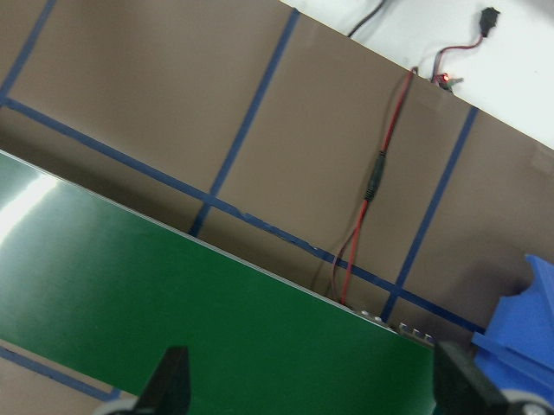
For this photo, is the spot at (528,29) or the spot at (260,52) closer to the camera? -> The spot at (260,52)
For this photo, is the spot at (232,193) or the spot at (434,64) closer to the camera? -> The spot at (232,193)
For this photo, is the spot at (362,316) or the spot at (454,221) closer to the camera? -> The spot at (362,316)
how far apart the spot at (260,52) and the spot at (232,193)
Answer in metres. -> 0.162 m
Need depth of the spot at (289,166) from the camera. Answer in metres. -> 0.456 m
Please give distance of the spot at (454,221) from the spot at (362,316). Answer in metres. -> 0.175 m
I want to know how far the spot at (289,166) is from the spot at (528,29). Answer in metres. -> 0.382 m
